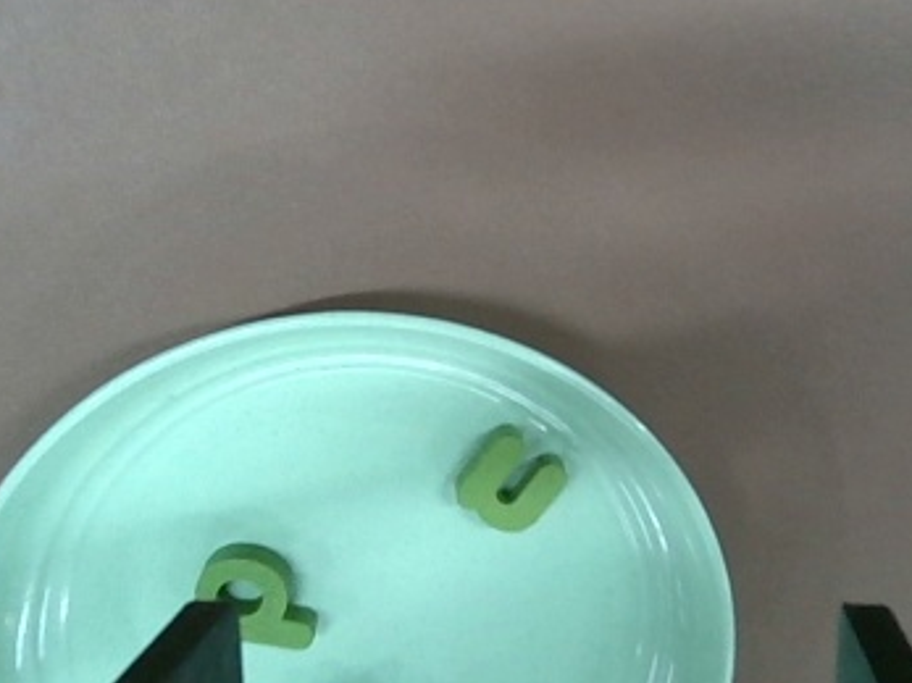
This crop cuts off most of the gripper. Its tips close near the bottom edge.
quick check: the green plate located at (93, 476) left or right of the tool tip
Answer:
left
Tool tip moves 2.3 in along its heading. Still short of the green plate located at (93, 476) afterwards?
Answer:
yes
